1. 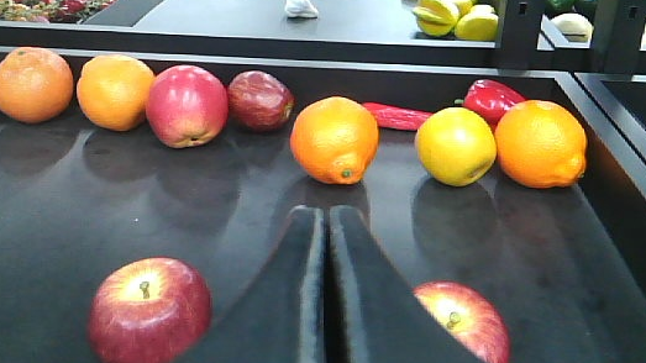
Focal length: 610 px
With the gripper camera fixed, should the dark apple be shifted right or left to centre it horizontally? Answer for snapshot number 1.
Right.
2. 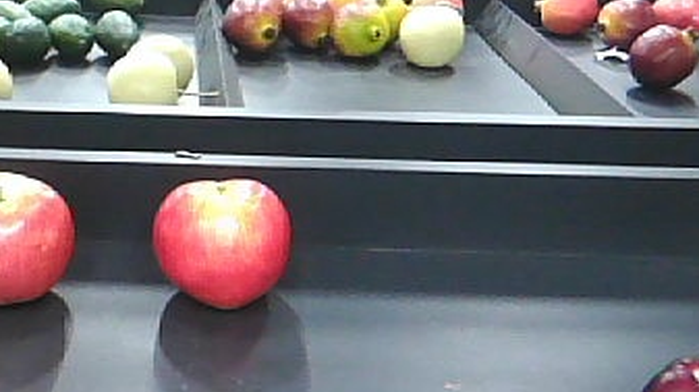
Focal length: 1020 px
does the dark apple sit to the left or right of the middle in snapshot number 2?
Left.
